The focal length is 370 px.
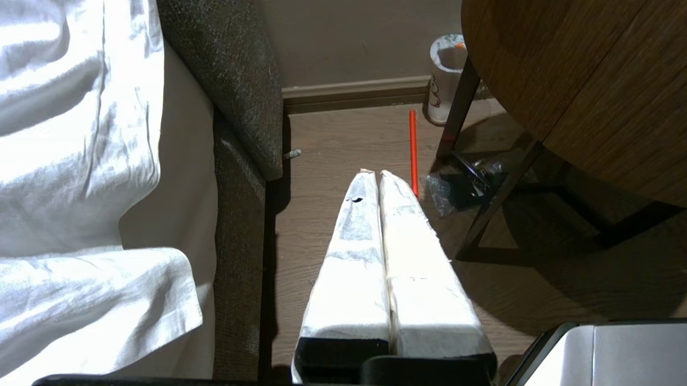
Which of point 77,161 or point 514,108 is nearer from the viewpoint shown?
point 77,161

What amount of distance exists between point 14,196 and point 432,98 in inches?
33.14

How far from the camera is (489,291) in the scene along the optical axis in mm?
770

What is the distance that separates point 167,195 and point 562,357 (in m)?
0.494

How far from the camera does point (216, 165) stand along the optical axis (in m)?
0.491

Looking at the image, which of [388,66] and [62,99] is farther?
[388,66]

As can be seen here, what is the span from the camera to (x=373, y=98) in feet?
3.188

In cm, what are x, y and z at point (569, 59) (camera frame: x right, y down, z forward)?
(15.8, -9.3, 25.7)

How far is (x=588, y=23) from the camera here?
232 millimetres

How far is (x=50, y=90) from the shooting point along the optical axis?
0.222 meters

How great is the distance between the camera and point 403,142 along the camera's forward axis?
0.954 metres

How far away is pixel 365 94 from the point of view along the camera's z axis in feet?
3.133

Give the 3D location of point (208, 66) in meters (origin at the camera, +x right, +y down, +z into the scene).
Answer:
(-0.156, -0.146, 0.422)

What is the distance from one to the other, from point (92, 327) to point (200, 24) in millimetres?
308

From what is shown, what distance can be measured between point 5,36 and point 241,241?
1.310 ft

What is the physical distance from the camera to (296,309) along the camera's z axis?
2.589 feet

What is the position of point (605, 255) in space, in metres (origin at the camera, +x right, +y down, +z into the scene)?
(0.558, 0.133, 0.775)

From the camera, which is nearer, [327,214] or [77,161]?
[77,161]

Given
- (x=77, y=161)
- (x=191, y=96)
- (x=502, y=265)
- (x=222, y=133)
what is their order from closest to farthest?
1. (x=77, y=161)
2. (x=191, y=96)
3. (x=222, y=133)
4. (x=502, y=265)

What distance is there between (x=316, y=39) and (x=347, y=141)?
0.296 m

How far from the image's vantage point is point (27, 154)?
198mm

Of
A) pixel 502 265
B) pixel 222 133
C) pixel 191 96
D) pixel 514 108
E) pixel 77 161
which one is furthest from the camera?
pixel 502 265

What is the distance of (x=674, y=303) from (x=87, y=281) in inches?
38.23
